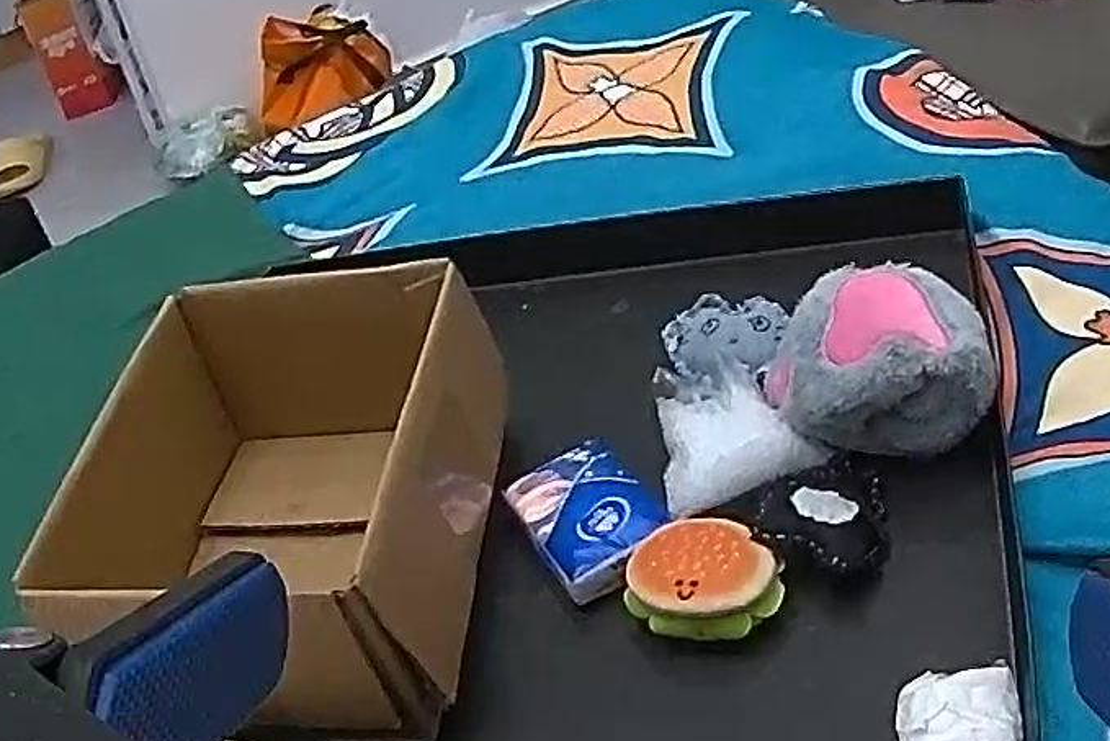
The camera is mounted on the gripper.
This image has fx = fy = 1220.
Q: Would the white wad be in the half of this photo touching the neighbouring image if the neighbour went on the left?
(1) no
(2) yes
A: (1)
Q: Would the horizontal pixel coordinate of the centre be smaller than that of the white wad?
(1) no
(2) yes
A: (2)
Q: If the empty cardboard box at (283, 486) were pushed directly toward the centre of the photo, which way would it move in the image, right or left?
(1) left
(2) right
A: (2)
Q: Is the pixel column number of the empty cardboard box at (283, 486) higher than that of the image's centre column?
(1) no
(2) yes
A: (1)
